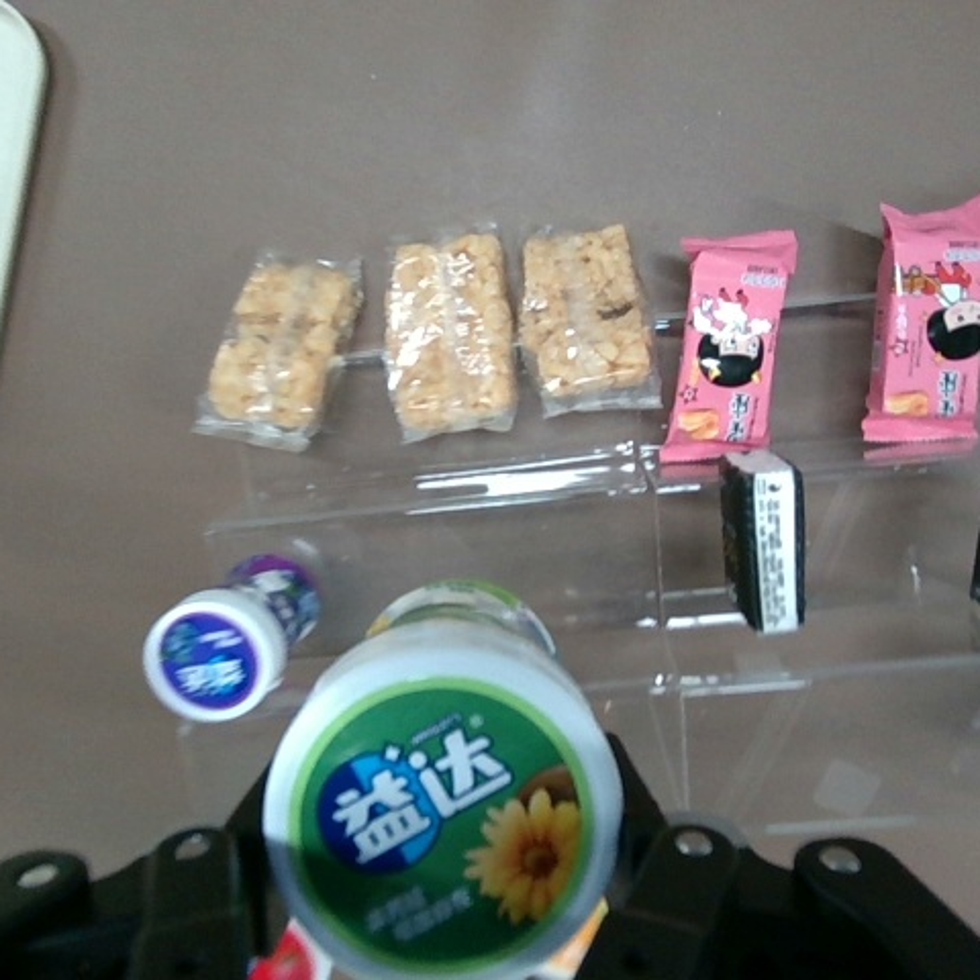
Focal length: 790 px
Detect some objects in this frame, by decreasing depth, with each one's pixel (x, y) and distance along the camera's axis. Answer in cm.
wrapped rice cracker bar: [450, 325]; 43.4 cm
wrapped rice cracker bar: [274, 366]; 42.9 cm
wrapped rice cracker bar: [586, 333]; 42.2 cm
pink snack packet: [738, 286]; 39.7 cm
black small box: [762, 495]; 33.9 cm

